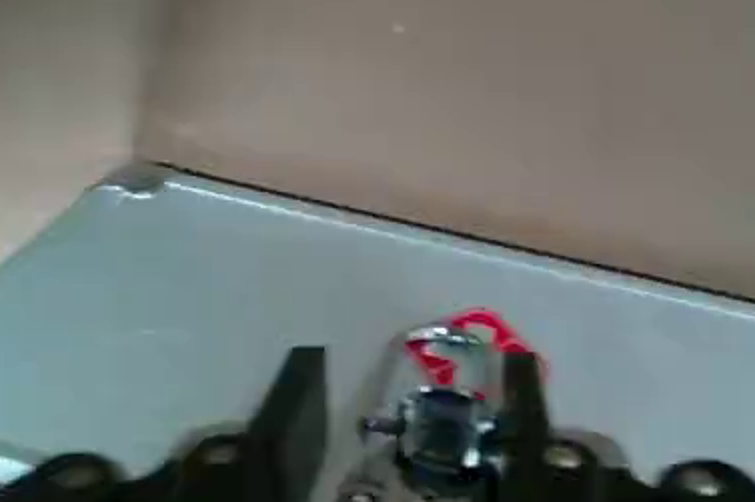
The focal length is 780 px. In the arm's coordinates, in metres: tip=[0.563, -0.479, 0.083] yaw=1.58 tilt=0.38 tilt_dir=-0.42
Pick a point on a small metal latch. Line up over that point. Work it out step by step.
Small metal latch: pixel (443, 429)
Going straight down, the gripper lands at: (415, 390)
Offset right in the image ≈ 0.007 m
Offset up in the image ≈ -0.002 m
Image right, in the arm's axes = (cos(yaw), sin(yaw)) = (cos(1.58), sin(1.58)) = (-0.009, 1.000)
Image up, in the arm's axes = (-sin(yaw), cos(yaw)) = (-1.000, -0.009)
Move = offset right * image right + offset up * image up = 0.007 * (-0.009, 1.000) + (-0.002) * (-1.000, -0.009) = (0.002, 0.007) m
New position = tip + move = (0.563, -0.479) + (0.002, 0.007) = (0.565, -0.472) m
Distance to move = sqrt(0.002^2 + 0.007^2) = 0.007 m
Lined up before the move (within 0.02 m)? 0.007 < 0.02, so yes
